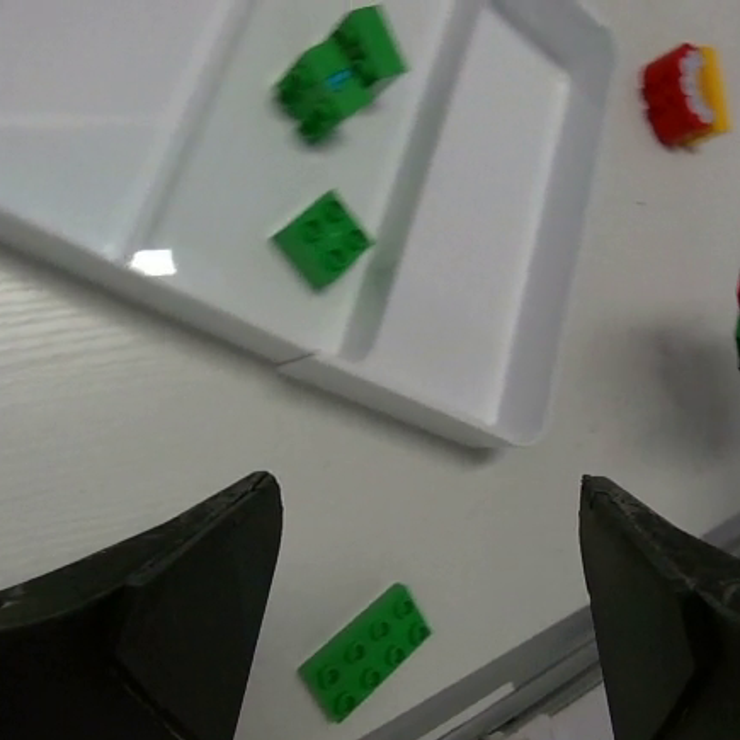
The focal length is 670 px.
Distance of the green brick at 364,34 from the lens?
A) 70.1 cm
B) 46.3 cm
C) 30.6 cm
C
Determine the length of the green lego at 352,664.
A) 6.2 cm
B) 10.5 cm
A
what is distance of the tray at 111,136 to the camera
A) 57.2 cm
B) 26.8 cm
B
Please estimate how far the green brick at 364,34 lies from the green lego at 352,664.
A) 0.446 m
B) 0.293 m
B
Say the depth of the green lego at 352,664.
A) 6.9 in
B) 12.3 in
B
